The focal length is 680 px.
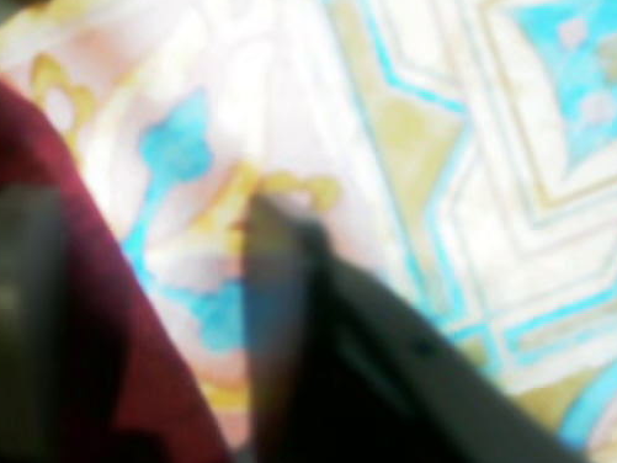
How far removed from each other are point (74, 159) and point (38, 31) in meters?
0.021

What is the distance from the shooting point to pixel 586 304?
0.115m

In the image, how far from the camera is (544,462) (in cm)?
6.8

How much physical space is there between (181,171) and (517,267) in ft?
0.174

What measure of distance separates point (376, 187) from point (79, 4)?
0.178ft

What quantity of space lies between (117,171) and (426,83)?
0.048m

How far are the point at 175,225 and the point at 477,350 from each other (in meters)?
0.050

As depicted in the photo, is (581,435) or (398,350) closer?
(398,350)

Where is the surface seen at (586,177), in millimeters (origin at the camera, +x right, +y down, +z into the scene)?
(39, -7, 114)

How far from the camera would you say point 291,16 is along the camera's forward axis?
4.20 inches

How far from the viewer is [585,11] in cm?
11.2

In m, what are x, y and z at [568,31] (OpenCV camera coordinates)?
(0.036, -0.028, 0.112)

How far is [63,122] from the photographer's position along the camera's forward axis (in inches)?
4.04

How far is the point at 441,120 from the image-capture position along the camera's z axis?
0.110 metres

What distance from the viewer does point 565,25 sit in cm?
11.2

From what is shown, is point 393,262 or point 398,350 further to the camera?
point 393,262

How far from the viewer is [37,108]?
0.100 m

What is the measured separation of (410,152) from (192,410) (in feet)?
0.167

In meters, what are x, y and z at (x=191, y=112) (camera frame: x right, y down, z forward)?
(-0.019, -0.019, 0.106)

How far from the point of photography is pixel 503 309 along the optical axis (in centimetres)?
11.3
